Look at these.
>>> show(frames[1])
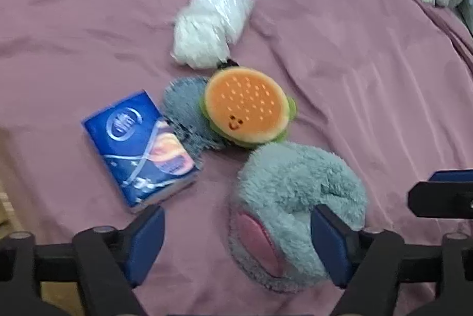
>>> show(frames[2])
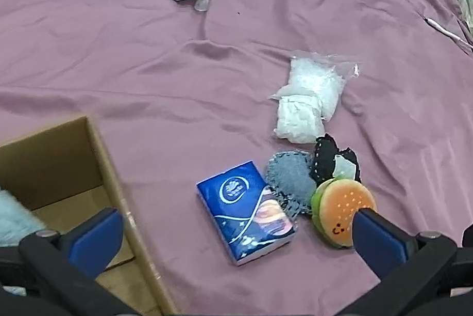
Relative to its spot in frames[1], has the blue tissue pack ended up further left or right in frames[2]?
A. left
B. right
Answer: B
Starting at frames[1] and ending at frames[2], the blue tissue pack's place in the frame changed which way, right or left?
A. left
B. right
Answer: B
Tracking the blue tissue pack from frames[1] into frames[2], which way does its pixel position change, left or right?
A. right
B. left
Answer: A
